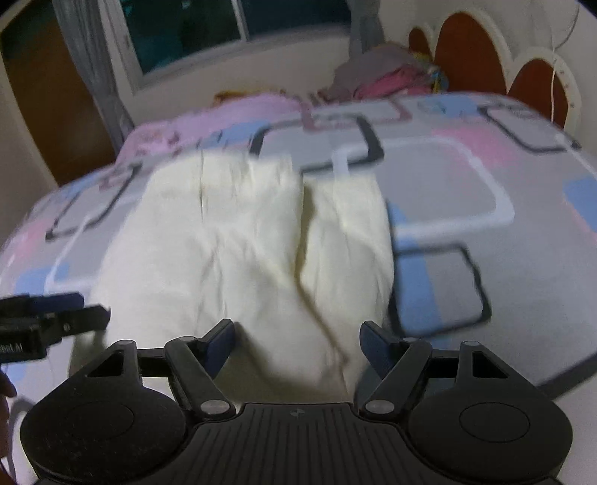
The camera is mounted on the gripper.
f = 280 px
farther from camera (point (364, 37) vs point (193, 388)) ... Point (364, 37).
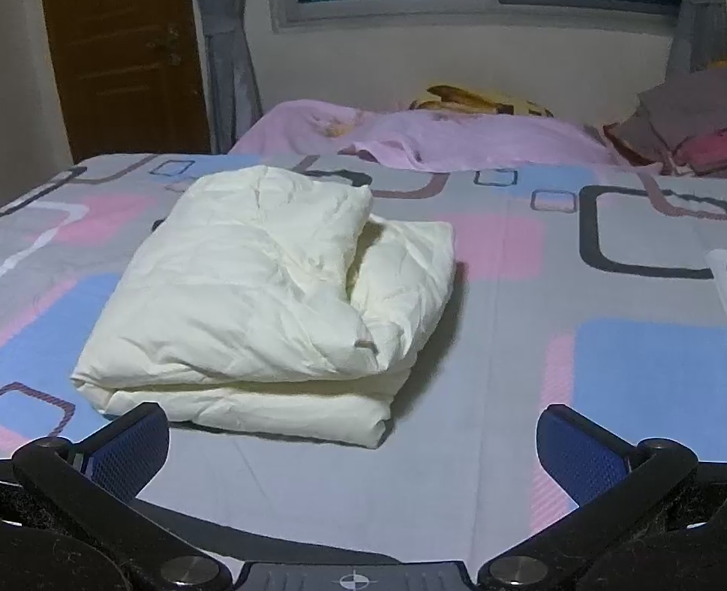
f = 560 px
farther from camera (point (176, 334) vs point (675, 103)) ... Point (675, 103).
